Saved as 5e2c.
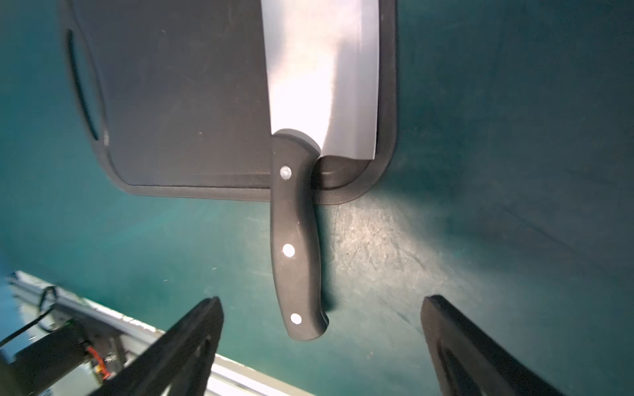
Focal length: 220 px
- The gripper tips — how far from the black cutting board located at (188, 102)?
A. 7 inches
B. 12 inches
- A
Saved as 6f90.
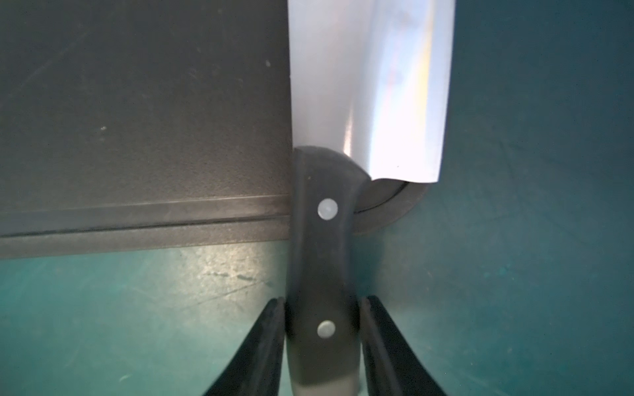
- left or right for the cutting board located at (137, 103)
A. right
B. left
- B
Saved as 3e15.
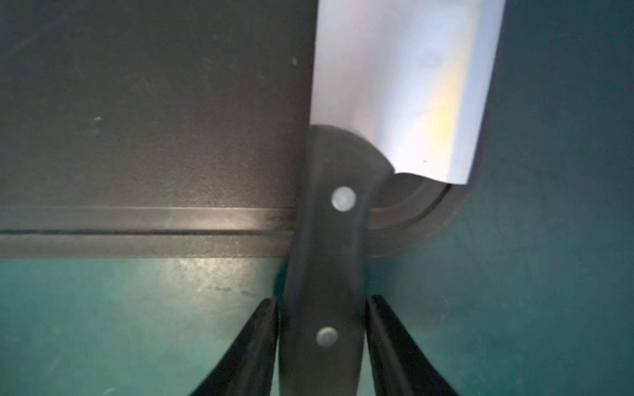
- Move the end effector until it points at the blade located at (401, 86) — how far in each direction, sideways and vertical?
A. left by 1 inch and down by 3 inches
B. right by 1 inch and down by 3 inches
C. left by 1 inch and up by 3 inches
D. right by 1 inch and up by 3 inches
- D
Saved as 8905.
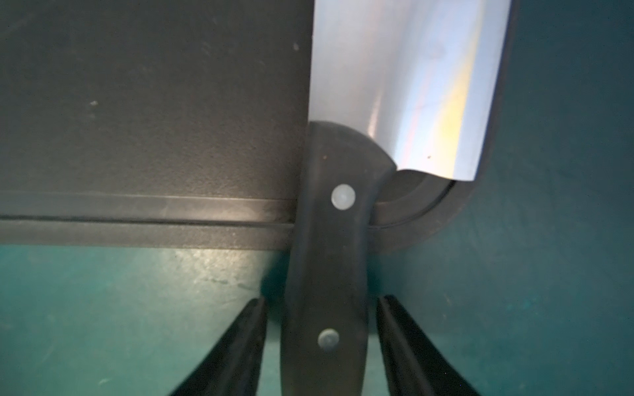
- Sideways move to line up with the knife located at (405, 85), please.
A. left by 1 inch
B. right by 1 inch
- B
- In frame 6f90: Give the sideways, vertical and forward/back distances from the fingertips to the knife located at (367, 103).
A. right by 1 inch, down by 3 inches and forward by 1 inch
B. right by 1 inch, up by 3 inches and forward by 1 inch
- B
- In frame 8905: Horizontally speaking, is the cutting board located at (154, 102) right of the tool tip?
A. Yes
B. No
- B
